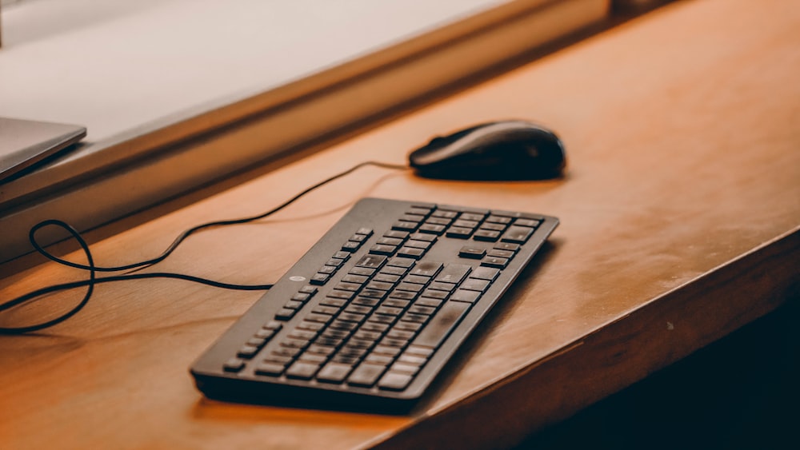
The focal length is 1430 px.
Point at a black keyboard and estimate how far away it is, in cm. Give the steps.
Position in the image: (374, 307)
Opposite edges: (207, 393), (553, 217)
Size in pixels = √((553 - 207)² + (393 - 217)²) = 388 px
Physical size ≈ 26.6 cm
Distance from the camera = focal length × physical size / size in pixels = 1430 × 26.6 / 388 = 98.0 cm
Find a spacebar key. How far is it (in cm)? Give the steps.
Position in the image: (442, 324)
Opposite edges: (414, 344), (464, 302)
Size in pixels = √((464 - 414)² + (344 - 302)²) = 65 px
Physical size ≈ 4.4 cm
Distance from the camera = focal length × physical size / size in pixels = 1430 × 4.4 / 65 = 96.8 cm
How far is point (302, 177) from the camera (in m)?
1.304
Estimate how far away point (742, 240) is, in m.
1.072
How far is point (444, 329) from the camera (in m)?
0.951
